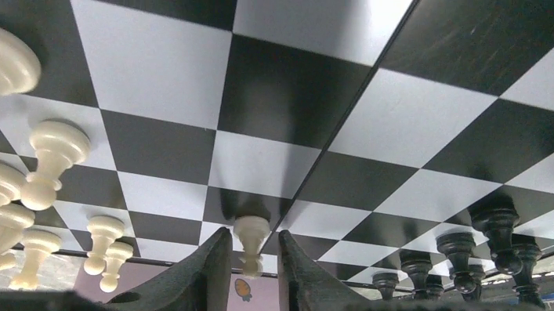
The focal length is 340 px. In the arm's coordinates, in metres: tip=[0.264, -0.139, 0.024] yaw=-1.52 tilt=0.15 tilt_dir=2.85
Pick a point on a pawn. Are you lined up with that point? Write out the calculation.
Pawn: at (60, 144)
Spot straight below the gripper: (254, 229)
Offset right in the image ≈ -0.053 m
Offset up in the image ≈ 0.061 m
Image right, in the arm's axes = (cos(yaw), sin(yaw)) = (cos(-1.52), sin(-1.52)) = (0.051, -0.999)
Image up, in the arm's axes = (-sin(yaw), cos(yaw)) = (0.999, 0.051)
Move = offset right · image right + offset up · image up = -0.053 · (0.051, -0.999) + 0.061 · (0.999, 0.051) = (0.058, 0.056) m
Goal = tip + move = (0.264, -0.139) + (0.058, 0.056) = (0.322, -0.083) m
Distance to move = √(0.058² + 0.056²) = 0.081 m
Lined up (within 0.02 m)? 0.081 ≥ 0.02, so no
